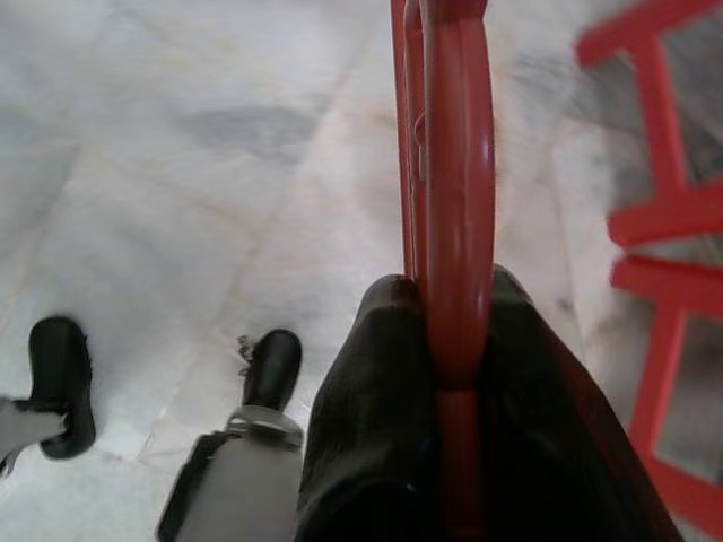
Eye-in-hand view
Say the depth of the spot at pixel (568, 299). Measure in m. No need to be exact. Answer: 0.72 m
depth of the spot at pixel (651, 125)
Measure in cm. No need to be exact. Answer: 64 cm
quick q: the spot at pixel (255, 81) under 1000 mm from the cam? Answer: yes
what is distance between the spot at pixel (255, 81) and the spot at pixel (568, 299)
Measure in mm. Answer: 573 mm
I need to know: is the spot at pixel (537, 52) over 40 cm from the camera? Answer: yes
